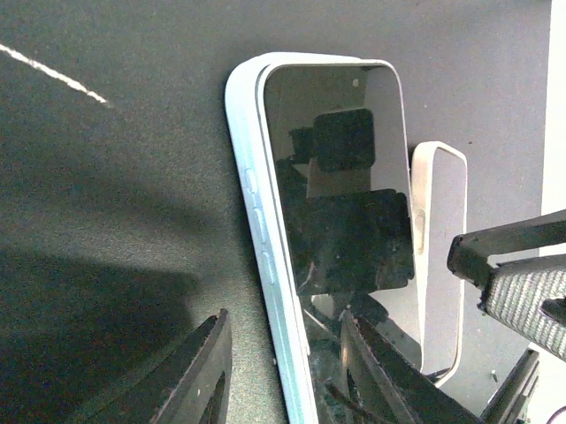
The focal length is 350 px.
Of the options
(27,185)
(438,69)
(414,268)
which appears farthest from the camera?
(438,69)

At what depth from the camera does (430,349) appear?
0.675ft

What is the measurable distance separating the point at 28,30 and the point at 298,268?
0.091 metres

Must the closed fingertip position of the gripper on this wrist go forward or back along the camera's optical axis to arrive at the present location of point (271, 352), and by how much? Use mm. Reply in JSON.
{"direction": "forward", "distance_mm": 29}

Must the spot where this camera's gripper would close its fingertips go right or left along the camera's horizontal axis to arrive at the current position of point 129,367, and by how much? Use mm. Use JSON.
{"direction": "left", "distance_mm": 40}

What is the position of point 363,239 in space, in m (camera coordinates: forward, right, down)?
(0.142, 0.033, 0.010)

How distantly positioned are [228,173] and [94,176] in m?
0.039

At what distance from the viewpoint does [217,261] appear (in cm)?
10.7

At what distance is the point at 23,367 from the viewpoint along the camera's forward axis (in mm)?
72

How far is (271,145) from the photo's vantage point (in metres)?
0.104

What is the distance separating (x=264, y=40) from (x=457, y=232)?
0.186m

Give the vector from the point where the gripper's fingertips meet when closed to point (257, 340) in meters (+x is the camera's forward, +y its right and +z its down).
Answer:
(0.024, -0.010, 0.010)

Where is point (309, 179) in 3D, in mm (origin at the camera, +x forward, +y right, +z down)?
(116, 8, -12)

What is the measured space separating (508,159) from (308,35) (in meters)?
0.368

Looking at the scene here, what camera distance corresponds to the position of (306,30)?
13.3cm

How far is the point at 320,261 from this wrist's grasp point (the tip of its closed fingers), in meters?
0.034

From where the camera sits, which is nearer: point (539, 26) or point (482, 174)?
point (482, 174)

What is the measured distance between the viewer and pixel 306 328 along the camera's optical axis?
0.389 feet

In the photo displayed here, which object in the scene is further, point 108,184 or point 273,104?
point 273,104

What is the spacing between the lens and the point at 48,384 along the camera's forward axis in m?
0.075

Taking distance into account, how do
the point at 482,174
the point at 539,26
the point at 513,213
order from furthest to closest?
the point at 539,26, the point at 513,213, the point at 482,174

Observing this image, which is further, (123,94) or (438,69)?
(438,69)

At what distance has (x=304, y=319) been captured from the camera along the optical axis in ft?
0.388

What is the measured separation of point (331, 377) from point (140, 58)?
12.2 centimetres

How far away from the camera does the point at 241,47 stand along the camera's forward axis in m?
0.110

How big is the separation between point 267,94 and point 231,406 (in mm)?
99

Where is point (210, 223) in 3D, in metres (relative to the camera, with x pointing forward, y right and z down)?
(0.104, -0.022, 0.003)
